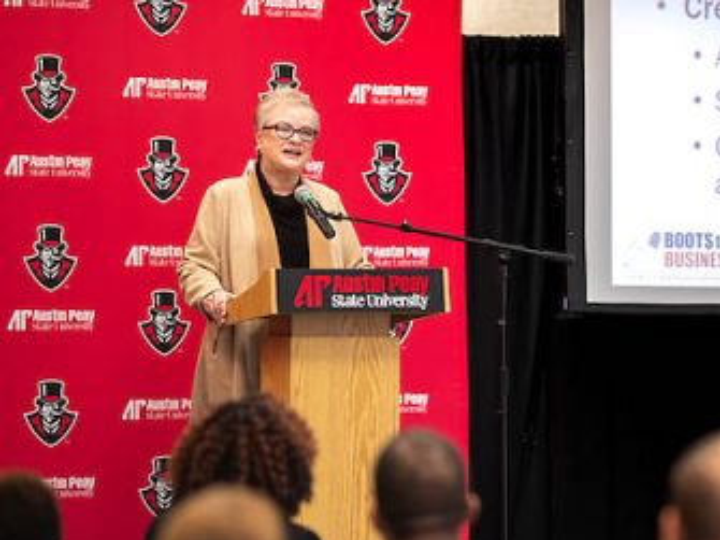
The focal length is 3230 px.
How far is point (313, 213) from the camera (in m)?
9.726
